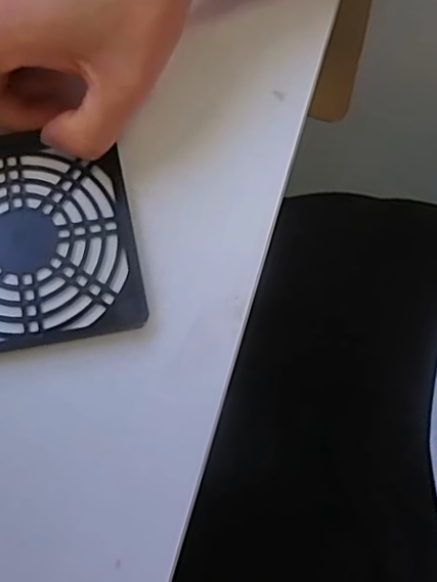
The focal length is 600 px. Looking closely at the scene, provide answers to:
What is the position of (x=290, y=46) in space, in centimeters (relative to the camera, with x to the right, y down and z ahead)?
(3.6, -12.5, 30.8)

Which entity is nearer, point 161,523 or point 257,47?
point 161,523

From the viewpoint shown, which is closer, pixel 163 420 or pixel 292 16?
pixel 163 420

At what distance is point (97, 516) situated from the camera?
233mm

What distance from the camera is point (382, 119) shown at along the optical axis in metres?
0.900

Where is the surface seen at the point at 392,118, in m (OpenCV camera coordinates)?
(0.249, -0.251, 0.898)

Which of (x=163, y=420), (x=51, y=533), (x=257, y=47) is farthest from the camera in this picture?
(x=257, y=47)

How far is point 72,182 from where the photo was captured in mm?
265

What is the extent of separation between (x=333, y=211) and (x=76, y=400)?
35.0 cm

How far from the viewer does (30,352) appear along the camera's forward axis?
0.242 meters

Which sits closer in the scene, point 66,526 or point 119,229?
point 66,526

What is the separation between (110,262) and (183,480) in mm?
96

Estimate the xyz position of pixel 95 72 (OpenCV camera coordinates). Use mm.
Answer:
(-49, -87, 232)

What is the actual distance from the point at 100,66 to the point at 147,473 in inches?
6.46

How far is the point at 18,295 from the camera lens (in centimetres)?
24.8

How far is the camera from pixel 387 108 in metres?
0.890

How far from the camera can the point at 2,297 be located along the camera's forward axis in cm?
24.6

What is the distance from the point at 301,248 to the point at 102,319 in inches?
12.12

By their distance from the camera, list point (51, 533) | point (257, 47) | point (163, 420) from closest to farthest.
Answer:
1. point (51, 533)
2. point (163, 420)
3. point (257, 47)

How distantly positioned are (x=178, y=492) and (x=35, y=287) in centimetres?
10.4

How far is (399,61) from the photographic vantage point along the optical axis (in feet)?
2.778

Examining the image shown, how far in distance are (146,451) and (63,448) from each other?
0.111ft

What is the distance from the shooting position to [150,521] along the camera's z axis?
23.7 cm
